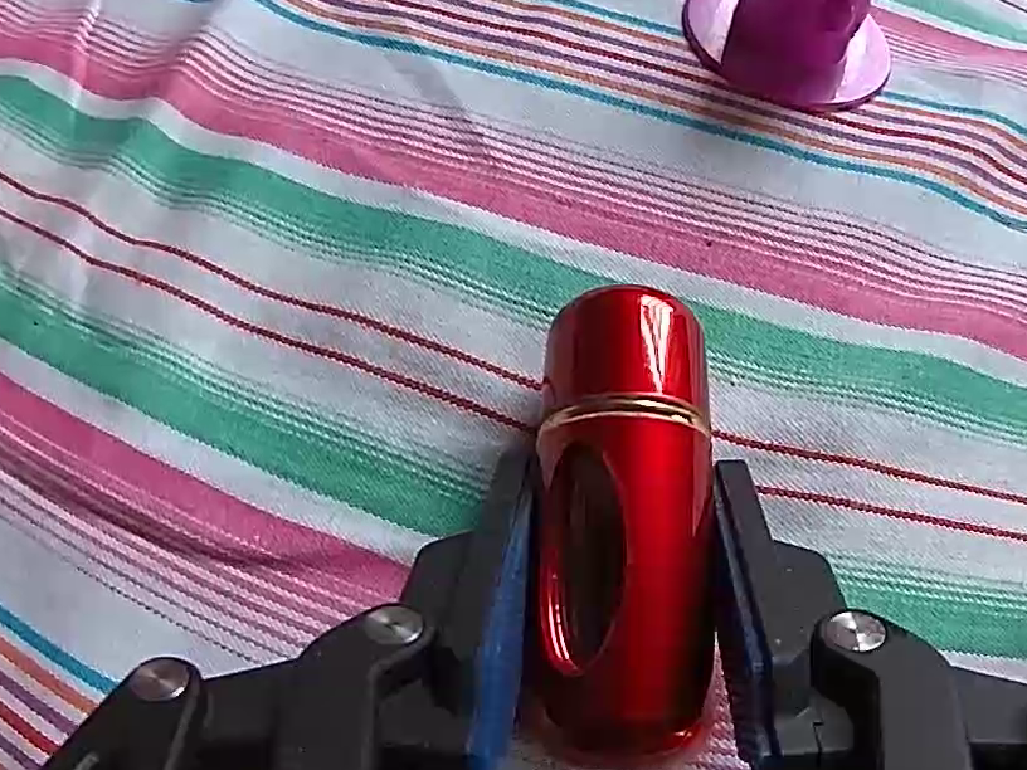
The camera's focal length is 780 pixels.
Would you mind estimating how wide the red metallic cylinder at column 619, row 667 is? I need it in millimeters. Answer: 24 mm
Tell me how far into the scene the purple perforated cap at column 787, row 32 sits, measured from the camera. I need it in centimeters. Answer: 18.0 cm
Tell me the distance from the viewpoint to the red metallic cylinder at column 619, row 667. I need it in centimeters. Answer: 9.2 cm
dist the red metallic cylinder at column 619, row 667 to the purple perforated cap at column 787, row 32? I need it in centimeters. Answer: 14.7 cm
